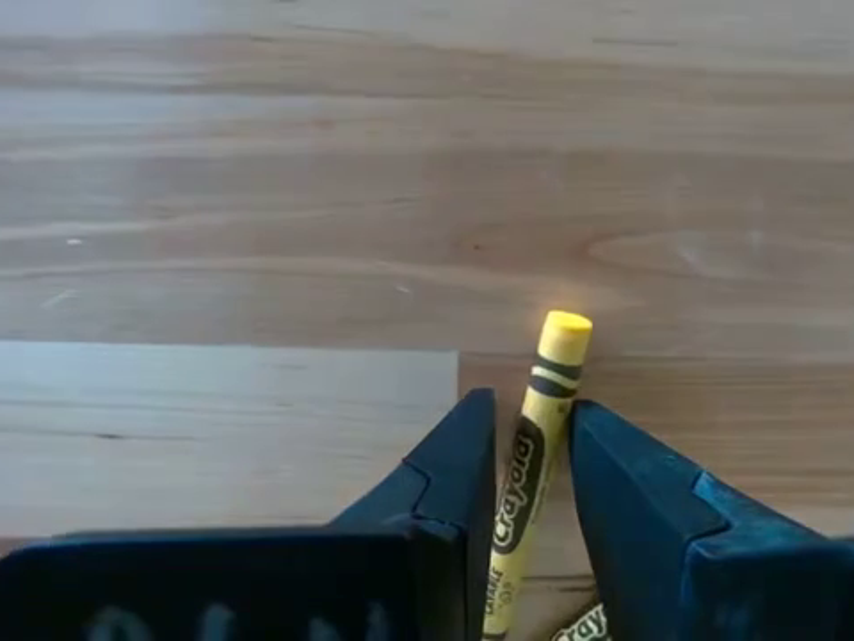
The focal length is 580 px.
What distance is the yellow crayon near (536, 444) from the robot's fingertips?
0.5 centimeters.
